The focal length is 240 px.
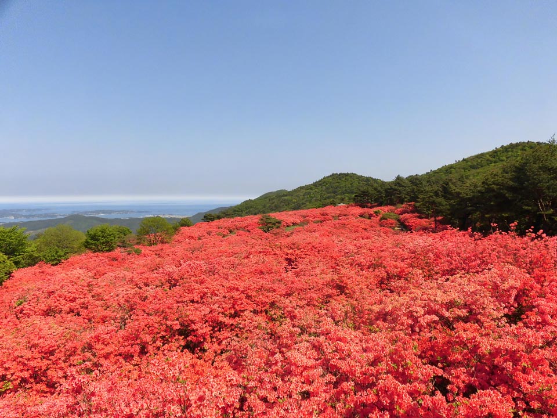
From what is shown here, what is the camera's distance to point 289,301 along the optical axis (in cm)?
1032

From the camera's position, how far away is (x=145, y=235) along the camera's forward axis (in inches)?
1251

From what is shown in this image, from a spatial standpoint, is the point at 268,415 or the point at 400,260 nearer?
the point at 268,415

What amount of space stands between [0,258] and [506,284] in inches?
1313

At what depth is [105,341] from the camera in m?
9.14

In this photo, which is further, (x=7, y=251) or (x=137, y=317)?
(x=7, y=251)

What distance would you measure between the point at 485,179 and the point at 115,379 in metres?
32.5

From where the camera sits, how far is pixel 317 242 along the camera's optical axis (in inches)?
773

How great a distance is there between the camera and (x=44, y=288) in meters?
14.3

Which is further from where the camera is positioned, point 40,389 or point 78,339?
point 78,339

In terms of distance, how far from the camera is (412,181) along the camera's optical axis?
2197 inches

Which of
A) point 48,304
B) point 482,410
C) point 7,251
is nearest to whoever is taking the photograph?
point 482,410

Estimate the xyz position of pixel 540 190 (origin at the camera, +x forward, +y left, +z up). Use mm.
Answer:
(18172, -20187, 1453)

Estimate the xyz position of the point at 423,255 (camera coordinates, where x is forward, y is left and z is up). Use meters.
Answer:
(13.37, -8.24, -2.65)

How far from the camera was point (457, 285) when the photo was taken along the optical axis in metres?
8.67

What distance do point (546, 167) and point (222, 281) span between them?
2544 cm

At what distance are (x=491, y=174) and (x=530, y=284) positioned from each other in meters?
22.9

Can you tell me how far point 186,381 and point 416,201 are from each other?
43.6 m

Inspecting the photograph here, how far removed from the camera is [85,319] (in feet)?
37.2

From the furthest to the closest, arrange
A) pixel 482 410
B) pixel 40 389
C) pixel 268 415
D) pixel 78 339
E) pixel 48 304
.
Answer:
pixel 48 304 > pixel 78 339 > pixel 40 389 > pixel 268 415 > pixel 482 410

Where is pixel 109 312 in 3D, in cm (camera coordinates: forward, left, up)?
(1162, 831, -508)

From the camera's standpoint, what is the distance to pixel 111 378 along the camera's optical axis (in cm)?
702

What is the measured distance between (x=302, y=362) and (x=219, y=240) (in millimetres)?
22683
